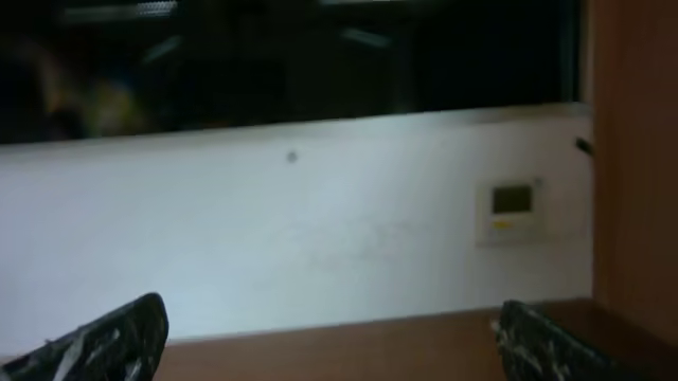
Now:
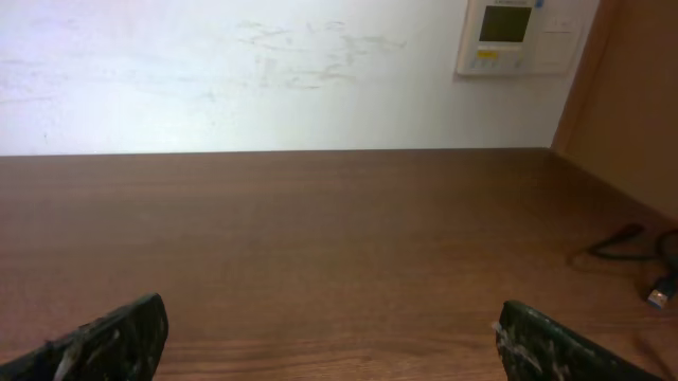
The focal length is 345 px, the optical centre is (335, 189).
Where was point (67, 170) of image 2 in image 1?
hidden
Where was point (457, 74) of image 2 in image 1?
[478, 243]
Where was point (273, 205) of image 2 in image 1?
out of view
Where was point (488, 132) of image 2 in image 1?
[522, 290]
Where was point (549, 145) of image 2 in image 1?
[589, 295]
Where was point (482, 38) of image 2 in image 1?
[494, 212]
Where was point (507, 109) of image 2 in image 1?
[535, 267]
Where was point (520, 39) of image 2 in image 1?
[528, 208]
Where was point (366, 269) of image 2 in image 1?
out of view
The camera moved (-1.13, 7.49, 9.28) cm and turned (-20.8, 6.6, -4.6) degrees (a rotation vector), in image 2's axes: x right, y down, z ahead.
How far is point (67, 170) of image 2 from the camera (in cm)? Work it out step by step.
Match in image 1: hidden, so can't triangulate
Depth by eye ≈ 52.1 cm
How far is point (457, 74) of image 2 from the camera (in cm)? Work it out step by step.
Match in image 1: (478, 243)
Lens distortion: small
With the camera's turn undone = (478, 243) rotated by (20.8, -6.6, 4.6) degrees = (434, 126)
Shift in y = 126 − 74 = 52 px
Pixels from centre = 126 − 189 = -63 px
Depth = (focal length × move down − pixels from centre × move ahead) ÷ shift = (345 × 7.49 − (-63) × 9.28) ÷ 52 = (2584.05 − (-584.64)) ÷ 52 = 3168.69 ÷ 52 = 60.9 cm
